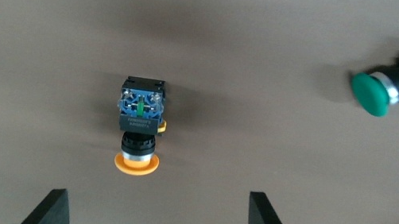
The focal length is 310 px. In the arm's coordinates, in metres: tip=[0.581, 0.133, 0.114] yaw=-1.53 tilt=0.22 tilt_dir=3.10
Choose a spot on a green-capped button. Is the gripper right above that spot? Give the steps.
Green-capped button: at (386, 89)
Spot straight below the gripper: (170, 109)
Gap right in the image ≈ 0.168 m
Gap up in the image ≈ 0.030 m
Image right, in the arm's axes = (cos(yaw), sin(yaw)) = (cos(-1.53), sin(-1.53)) = (0.041, -0.999)
Image up, in the arm's axes = (-sin(yaw), cos(yaw)) = (0.999, 0.041)
Move = gap right · image right + gap up · image up = 0.168 · (0.041, -0.999) + 0.030 · (0.999, 0.041) = (0.037, -0.167) m
New position = tip + move = (0.581, 0.133) + (0.037, -0.167) = (0.618, -0.034) m
Distance to move = √(0.037² + (-0.167)²) = 0.171 m
Lined up (within 0.02 m)? 0.171 ≥ 0.02, so no
